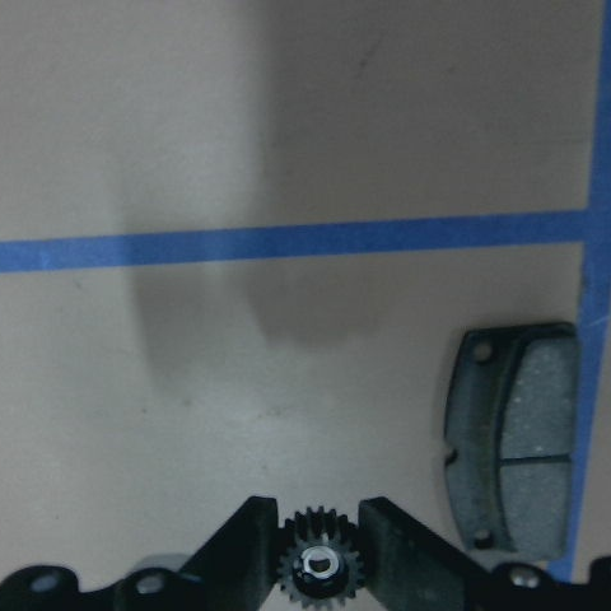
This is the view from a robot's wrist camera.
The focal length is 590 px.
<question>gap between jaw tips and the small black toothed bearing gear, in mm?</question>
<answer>23</answer>
